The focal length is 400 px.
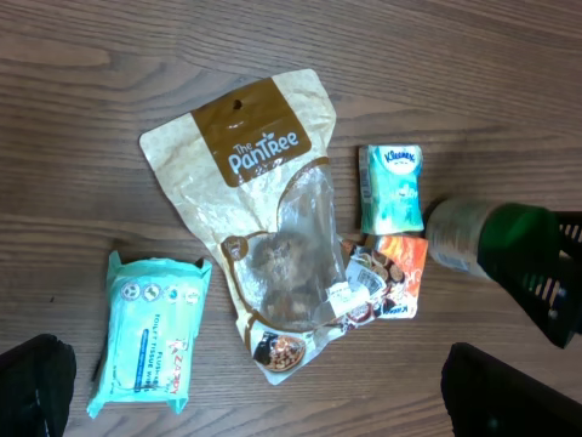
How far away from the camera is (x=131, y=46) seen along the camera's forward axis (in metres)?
0.274

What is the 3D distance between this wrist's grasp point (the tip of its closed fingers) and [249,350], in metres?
0.238

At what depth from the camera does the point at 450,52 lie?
0.374 m

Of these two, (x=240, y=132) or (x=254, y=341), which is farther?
(x=254, y=341)

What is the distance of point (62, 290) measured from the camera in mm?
280

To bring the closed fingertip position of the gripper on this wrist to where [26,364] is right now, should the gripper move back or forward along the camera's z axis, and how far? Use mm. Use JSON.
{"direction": "back", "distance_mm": 19}

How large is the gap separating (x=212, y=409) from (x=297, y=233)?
0.175 meters

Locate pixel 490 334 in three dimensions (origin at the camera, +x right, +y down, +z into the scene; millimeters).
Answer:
(215, 126, 446)

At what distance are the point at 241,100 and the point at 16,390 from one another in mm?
251

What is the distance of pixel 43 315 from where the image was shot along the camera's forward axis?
27.7 centimetres

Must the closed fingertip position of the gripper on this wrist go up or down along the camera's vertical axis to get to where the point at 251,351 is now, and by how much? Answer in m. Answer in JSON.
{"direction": "down", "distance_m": 0.074}

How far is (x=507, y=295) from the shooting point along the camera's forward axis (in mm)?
446

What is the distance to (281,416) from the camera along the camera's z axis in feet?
1.199

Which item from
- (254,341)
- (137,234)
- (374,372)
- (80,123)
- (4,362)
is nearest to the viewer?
(4,362)

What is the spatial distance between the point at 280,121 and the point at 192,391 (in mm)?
235

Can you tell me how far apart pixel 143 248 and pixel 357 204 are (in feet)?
0.617

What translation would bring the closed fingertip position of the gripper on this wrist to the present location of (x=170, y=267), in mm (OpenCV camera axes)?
(-82, 3, 198)

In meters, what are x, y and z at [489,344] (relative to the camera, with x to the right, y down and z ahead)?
(0.215, 0.137, 0.448)

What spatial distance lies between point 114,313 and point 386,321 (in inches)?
9.89

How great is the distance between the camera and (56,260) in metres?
0.276

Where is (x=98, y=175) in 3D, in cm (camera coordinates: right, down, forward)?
(-14.2, -3.2, 27.8)

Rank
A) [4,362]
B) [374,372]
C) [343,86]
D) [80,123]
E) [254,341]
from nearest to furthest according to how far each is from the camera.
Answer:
[4,362], [80,123], [254,341], [343,86], [374,372]

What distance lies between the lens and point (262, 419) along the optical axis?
0.359m

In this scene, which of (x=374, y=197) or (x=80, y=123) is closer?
(x=80, y=123)

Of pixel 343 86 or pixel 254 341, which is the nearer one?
pixel 254 341

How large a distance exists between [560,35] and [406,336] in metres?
0.340

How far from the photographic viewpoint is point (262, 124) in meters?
0.288
